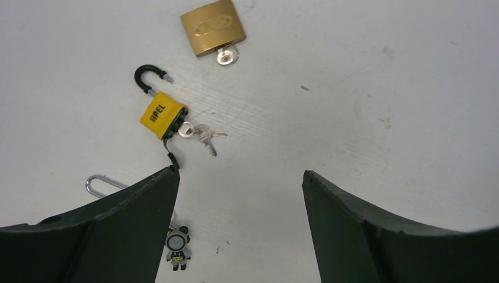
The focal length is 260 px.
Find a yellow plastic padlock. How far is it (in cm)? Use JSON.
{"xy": [163, 117], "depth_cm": 28.8}
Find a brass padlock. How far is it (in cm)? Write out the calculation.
Location: (212, 23)
Opposite edges: (191, 44), (241, 24)
Size in pixels = √((241 − 191)² + (44 − 24)²) = 54 px
Physical size ≈ 6.6 cm
Distance = focal length × physical size ÷ size in pixels = 260 × 6.6 ÷ 54 = 31.8 cm
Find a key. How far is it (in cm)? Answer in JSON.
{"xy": [205, 134], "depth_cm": 32.0}
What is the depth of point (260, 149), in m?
0.330
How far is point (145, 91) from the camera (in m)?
0.298
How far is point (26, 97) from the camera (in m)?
0.296
